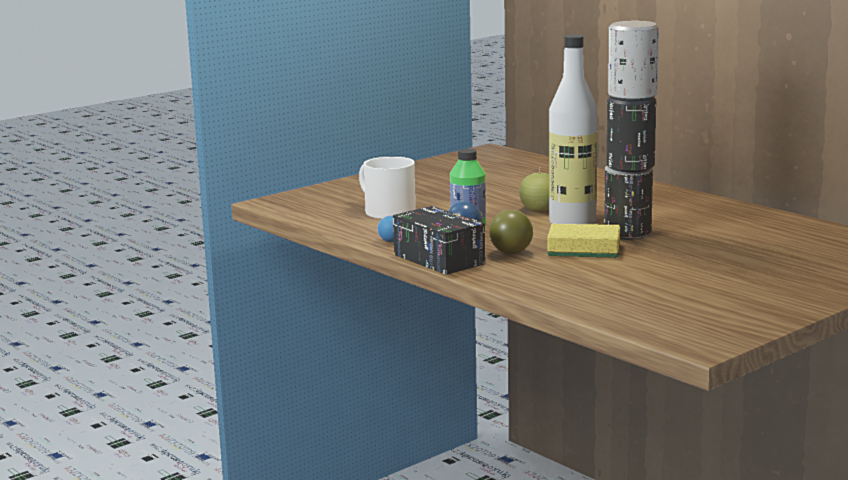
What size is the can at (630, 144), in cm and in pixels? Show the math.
Real size ≈ 10.7 cm
Edges: (630, 171), (631, 101)
Size in pixels = √((631 − 630)² + (171 − 101)²) = 70 px
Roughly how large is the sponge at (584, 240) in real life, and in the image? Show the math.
Real size ≈ 10.5 cm
Edges: (548, 239), (619, 241)
Size in pixels = √((619 − 548)² + (241 − 239)²) = 71 px
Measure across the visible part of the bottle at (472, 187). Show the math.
Real size ≈ 5.6 cm
Edges: (450, 187), (485, 187)
Size in pixels = 485 − 450 = 35 px
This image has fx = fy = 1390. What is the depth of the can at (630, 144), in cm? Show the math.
Depth = focal length × real size / size in pixels = 1390 × 10.7 / 70 = 212.5 cm
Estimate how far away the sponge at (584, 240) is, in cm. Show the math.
Depth = focal length × real size / size in pixels = 1390 × 10.5 / 71 = 205.6 cm
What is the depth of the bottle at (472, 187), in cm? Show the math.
Depth = focal length × real size / size in pixels = 1390 × 5.6 / 35 = 222.4 cm
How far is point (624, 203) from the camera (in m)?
2.139
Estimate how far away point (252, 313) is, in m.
2.582
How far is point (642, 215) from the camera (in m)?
2.148
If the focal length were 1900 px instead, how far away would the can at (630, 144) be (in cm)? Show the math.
Depth = focal length × real size / size in pixels = 1900 × 10.7 / 70 = 290.4 cm
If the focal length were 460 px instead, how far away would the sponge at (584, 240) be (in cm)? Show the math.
Depth = focal length × real size / size in pixels = 460 × 10.5 / 71 = 68.0 cm
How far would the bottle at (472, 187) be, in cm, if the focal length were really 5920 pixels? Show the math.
Depth = focal length × real size / size in pixels = 5920 × 5.6 / 35 = 947.2 cm
